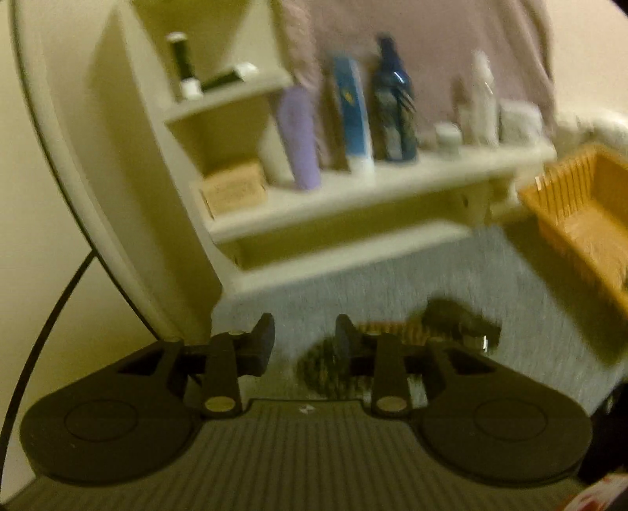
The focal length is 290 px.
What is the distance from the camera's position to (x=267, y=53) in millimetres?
265

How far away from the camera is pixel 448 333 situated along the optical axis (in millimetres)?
217

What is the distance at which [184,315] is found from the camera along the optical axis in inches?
18.20

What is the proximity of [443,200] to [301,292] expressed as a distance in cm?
24.7

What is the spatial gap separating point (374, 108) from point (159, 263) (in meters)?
0.360

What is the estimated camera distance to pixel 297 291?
0.319 m

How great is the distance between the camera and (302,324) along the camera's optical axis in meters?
0.279

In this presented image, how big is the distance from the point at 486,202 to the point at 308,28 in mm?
286

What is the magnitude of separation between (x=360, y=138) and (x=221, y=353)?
0.260 metres

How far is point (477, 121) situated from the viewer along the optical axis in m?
0.294

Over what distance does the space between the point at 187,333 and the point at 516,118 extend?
0.606 metres

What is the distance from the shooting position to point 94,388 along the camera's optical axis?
0.054 metres

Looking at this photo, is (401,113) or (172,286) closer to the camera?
(401,113)

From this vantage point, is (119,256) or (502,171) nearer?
(502,171)

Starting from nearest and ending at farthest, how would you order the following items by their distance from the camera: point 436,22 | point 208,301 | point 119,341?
1. point 436,22
2. point 119,341
3. point 208,301

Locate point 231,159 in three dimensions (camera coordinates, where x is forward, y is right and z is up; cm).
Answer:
(32.9, -8.9, 10.5)

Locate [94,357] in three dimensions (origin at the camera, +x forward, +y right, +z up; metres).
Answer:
(0.256, -0.246, -0.126)

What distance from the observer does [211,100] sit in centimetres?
20.9

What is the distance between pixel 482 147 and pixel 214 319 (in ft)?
1.264

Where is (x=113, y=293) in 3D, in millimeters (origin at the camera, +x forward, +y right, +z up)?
(325, -256, -59)

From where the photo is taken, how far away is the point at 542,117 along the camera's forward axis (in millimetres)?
316

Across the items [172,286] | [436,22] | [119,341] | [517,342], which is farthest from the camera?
[172,286]

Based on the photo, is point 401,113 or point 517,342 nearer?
point 517,342
